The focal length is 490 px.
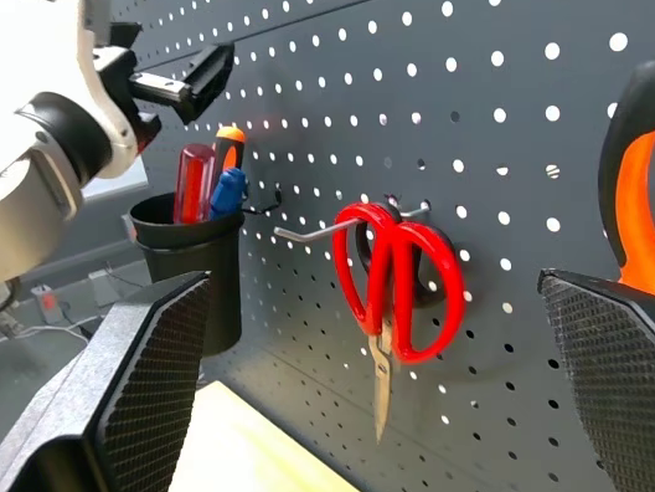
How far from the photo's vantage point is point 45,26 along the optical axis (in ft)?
0.744

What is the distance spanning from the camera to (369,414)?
378 mm

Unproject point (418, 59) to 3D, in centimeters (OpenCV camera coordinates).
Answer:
(4.3, -8.8, 22.8)

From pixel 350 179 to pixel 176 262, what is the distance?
0.142 metres

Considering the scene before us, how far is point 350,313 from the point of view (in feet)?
1.128

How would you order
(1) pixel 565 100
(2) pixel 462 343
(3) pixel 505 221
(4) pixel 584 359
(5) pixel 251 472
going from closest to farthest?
(4) pixel 584 359 → (1) pixel 565 100 → (3) pixel 505 221 → (2) pixel 462 343 → (5) pixel 251 472

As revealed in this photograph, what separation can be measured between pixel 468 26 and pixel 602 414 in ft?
0.560

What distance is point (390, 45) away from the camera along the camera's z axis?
0.777ft

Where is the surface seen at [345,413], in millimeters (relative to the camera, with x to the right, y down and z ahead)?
(15, 139, 408)

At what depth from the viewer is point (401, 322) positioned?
0.272 meters

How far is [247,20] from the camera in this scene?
1.061ft

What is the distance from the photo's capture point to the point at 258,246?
16.48 inches

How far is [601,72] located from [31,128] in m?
0.243

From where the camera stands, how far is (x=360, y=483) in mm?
438

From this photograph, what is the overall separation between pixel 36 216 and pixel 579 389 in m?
0.228

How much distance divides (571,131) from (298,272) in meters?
0.234

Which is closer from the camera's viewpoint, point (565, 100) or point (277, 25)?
point (565, 100)

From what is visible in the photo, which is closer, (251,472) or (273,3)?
(273,3)

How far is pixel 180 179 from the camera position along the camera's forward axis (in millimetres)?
353

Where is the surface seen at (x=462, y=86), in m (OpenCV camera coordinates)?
(0.060, -0.071, 0.216)

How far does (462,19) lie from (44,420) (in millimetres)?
207

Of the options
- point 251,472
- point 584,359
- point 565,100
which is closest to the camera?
point 584,359
